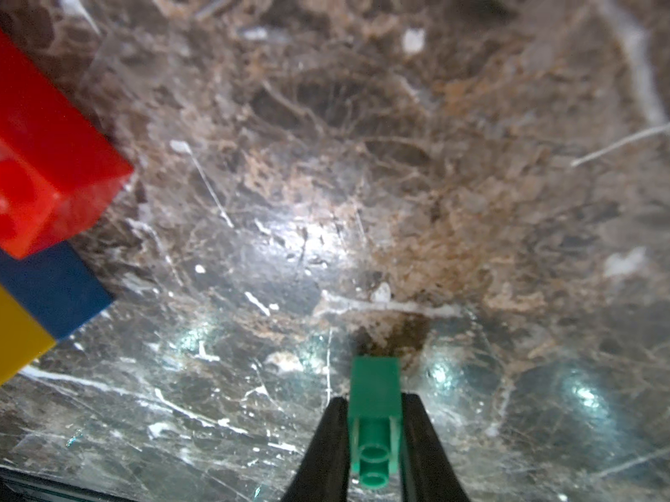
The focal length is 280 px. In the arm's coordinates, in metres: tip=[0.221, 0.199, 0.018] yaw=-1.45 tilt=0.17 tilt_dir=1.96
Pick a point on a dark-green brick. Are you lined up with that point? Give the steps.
Dark-green brick: pixel (374, 377)
Where the gripper would land: (376, 410)
Offset right in the image ≈ -0.001 m
Offset up in the image ≈ 0.014 m
Image right, in the arm's axes = (cos(yaw), sin(yaw)) = (cos(-1.45), sin(-1.45)) = (0.121, -0.993)
Image up, in the arm's axes = (-sin(yaw), cos(yaw)) = (0.993, 0.121)
Move = offset right · image right + offset up · image up = -0.001 · (0.121, -0.993) + 0.014 · (0.993, 0.121) = (0.014, 0.003) m
New position = tip + move = (0.221, 0.199) + (0.014, 0.003) = (0.235, 0.202) m
Distance to move = √(0.014² + 0.003²) = 0.014 m
Lined up (within 0.02 m)? 0.014 < 0.02, so yes
